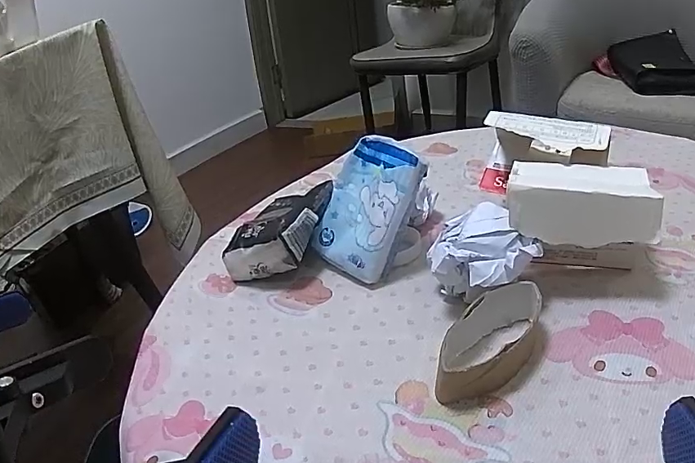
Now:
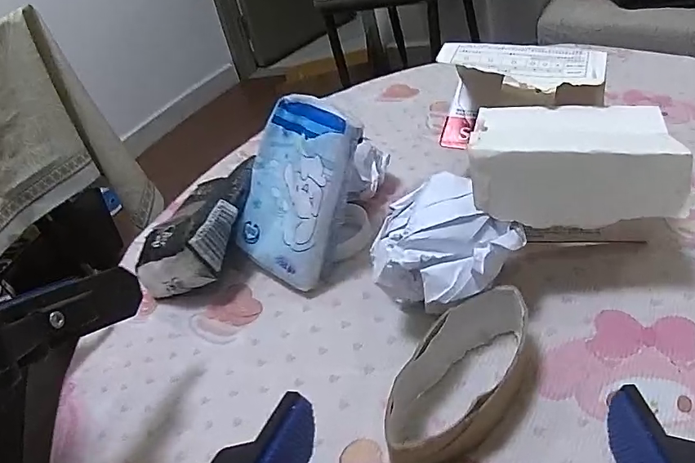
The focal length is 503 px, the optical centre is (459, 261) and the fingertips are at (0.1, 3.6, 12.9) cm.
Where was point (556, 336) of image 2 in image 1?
[559, 324]
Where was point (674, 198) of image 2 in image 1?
[650, 229]
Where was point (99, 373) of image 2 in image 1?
[180, 330]
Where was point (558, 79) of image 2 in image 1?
[573, 144]
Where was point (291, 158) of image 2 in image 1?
[368, 182]
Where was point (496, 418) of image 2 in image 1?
[513, 370]
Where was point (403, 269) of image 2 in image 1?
[457, 261]
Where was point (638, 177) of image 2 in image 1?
[625, 212]
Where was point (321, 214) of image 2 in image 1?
[391, 225]
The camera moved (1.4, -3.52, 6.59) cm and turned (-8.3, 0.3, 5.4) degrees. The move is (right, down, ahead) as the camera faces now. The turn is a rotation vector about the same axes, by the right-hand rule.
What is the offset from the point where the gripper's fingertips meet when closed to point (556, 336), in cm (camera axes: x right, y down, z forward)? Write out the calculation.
Same point in image 1: (559, 324)
Lens distortion: small
With the camera's turn undone = (559, 324) rotated by (8.3, -0.3, -5.4) degrees = (558, 241)
Disparity in y = 241 − 336 = -95 px
Pixels from centre = 241 − 261 = -20 px
Depth = (focal length × move down − pixels from centre × move ahead) ÷ disparity = (503 × (-3.52) − (-20) × 6.59) ÷ (-95) = (-1770.56 − (-131.8)) ÷ (-95) = -1638.76 ÷ (-95) = 17.3 cm
Right of the camera = (x − centre x) × depth ÷ focal length = (556 − 459) × 17.3 ÷ 503 = 3.3 cm
Down from the camera = (y − centre y) × depth ÷ focal length = (336 − 261) × 17.3 ÷ 503 = 2.6 cm
Offset = (right, down, depth) − fingertips = (3.3, 2.6, 17.3) − (0.1, 3.6, 12.9) = (3.2, -1.0, 4.4) cm
Between the fingers? no
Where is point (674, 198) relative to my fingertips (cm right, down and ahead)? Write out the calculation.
Same point in image 1: (650, 229)
Lens distortion: large, but it has little effect on this depth
With the camera's turn undone = (650, 229) rotated by (8.3, -0.3, -5.4) degrees = (644, 137)
Disparity in y = 137 − 198 = -61 px
Pixels from centre = 137 − 261 = -124 px
Depth = (focal length × move down − pixels from centre × move ahead) ÷ disparity = (503 × (-3.52) − (-124) × 6.59) ÷ (-61) = (-1770.56 − (-817.16)) ÷ (-61) = -953.4 ÷ (-61) = 15.6 cm
Right of the camera ≈ 7.2 cm
Down from the camera ≈ -2.1 cm
Offset = (right, down, depth) − fingertips = (7.2, -2.1, 15.6) − (0.1, 3.6, 12.9) = (7.1, -5.7, 2.7) cm
Between the fingers? no
